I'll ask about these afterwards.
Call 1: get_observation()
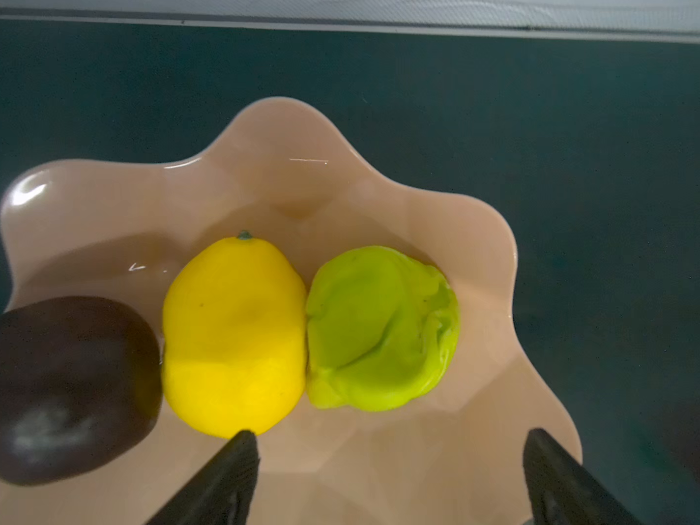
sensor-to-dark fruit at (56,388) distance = 12.3 cm
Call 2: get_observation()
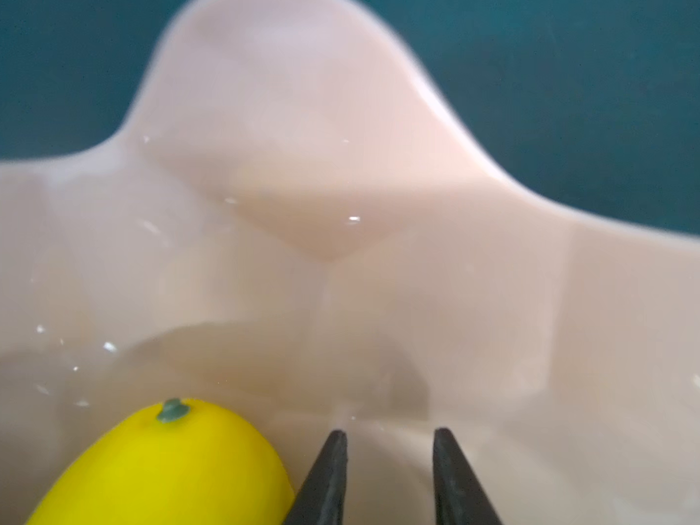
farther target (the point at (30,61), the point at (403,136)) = the point at (30,61)
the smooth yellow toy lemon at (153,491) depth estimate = 7.9 cm
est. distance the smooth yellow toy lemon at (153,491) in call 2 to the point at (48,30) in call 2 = 15.1 cm
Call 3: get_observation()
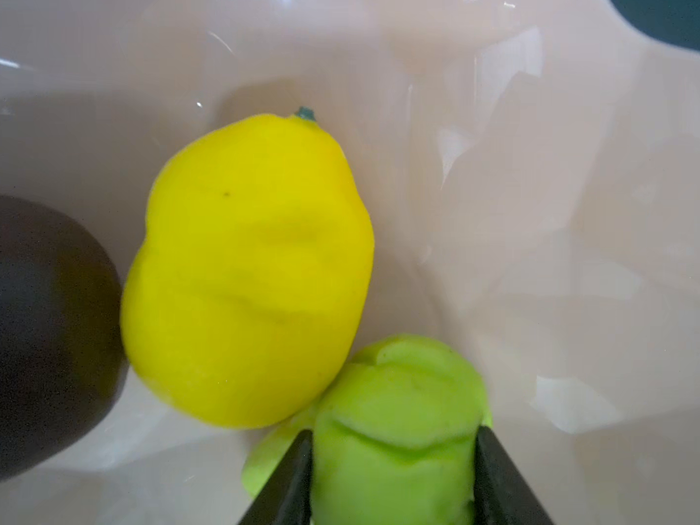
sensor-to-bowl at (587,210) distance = 9.6 cm
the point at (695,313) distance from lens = 9.5 cm
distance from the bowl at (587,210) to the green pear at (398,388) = 7.9 cm
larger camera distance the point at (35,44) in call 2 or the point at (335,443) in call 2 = the point at (35,44) in call 2
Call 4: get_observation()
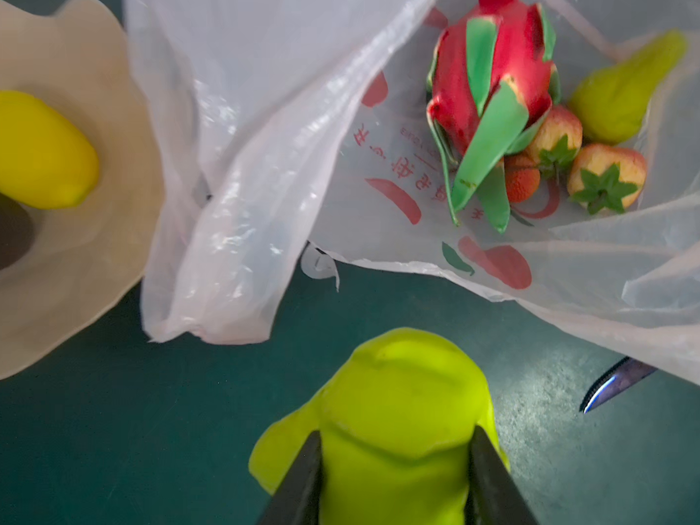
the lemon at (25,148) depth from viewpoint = 25.8 cm
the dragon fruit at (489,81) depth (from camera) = 21.6 cm
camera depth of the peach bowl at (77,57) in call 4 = 28.0 cm
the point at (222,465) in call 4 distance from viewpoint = 26.0 cm
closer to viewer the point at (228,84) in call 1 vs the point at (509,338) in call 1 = the point at (509,338) in call 1
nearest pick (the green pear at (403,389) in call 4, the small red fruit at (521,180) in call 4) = the green pear
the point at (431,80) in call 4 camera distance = 25.5 cm
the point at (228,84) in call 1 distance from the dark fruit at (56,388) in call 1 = 16.3 cm
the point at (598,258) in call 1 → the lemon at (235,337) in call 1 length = 21.6 cm
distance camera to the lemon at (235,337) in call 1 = 13.5 cm
